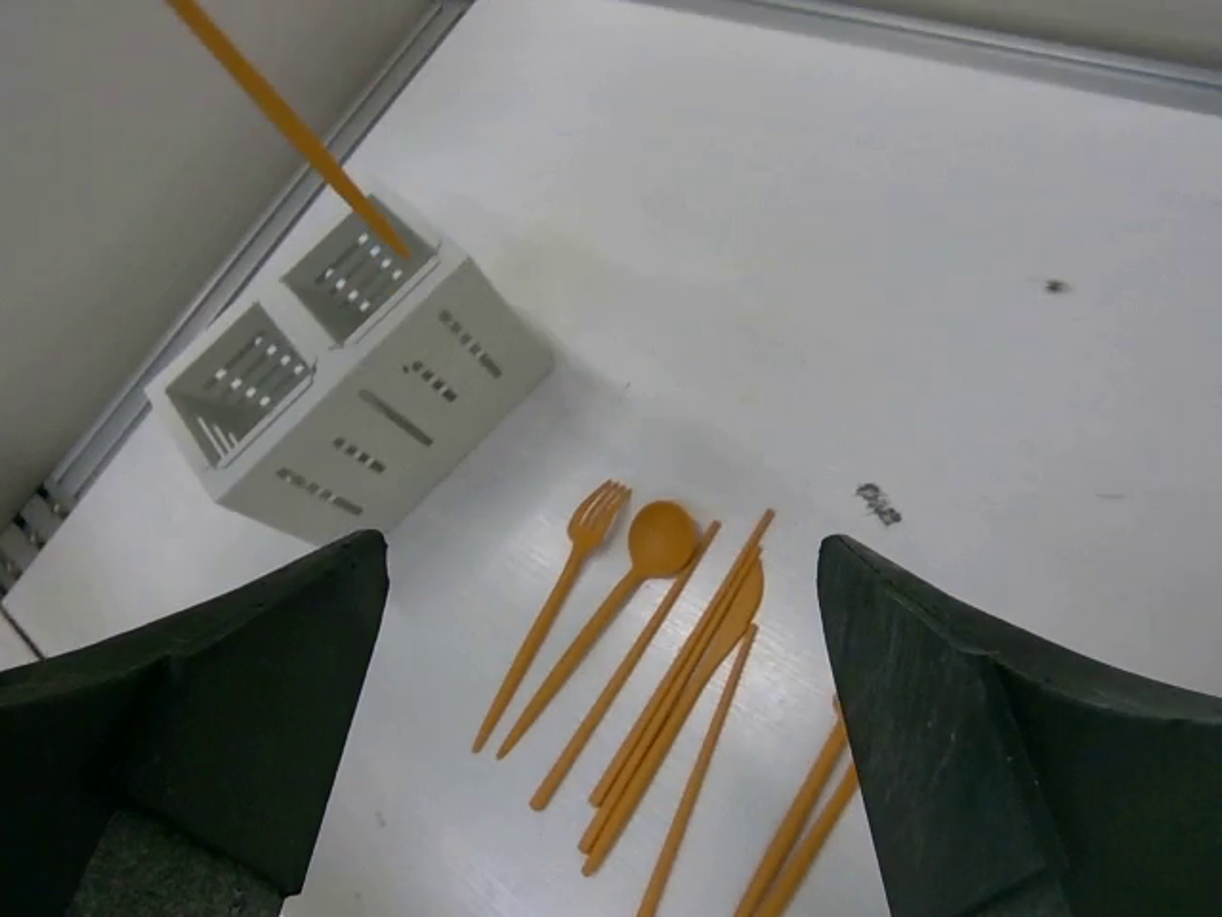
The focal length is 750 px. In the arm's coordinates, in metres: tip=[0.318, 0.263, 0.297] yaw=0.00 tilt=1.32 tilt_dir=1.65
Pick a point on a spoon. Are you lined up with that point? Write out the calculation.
Spoon: pixel (663, 535)
Where the gripper would land, going straight down: (780, 706)
Gap right in the picture ≈ -0.058 m
Gap up in the picture ≈ 0.095 m
Picture right, in the arm's axes = (cos(yaw), sin(yaw)) = (cos(0.00), sin(0.00)) = (1.000, 0.000)
Picture up, in the arm's axes = (-sin(yaw), cos(yaw)) = (0.000, 1.000)
Move = gap right × picture right + gap up × picture up = -0.058 × (1.000, 0.000) + 0.095 × (0.000, 1.000) = (-0.058, 0.095) m
Goal = tip + move = (0.318, 0.263) + (-0.058, 0.095) = (0.260, 0.358) m
Length of the move = √((-0.058)² + 0.095²) = 0.111 m
Lined up (within 0.02 m)? 0.111 ≥ 0.02, so no
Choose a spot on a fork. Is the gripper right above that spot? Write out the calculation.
Fork: pixel (600, 507)
Where the gripper would land, going straight down: (780, 706)
Gap right in the picture ≈ -0.098 m
Gap up in the picture ≈ 0.118 m
Picture right, in the arm's axes = (cos(yaw), sin(yaw)) = (cos(0.00), sin(0.00)) = (1.000, 0.000)
Picture up, in the arm's axes = (-sin(yaw), cos(yaw)) = (0.000, 1.000)
Move = gap right × picture right + gap up × picture up = -0.098 × (1.000, 0.000) + 0.118 × (0.000, 1.000) = (-0.098, 0.118) m
Goal = tip + move = (0.318, 0.263) + (-0.098, 0.118) = (0.220, 0.381) m
Length of the move = √((-0.098)² + 0.118²) = 0.153 m
Lined up (within 0.02 m)? 0.153 ≥ 0.02, so no
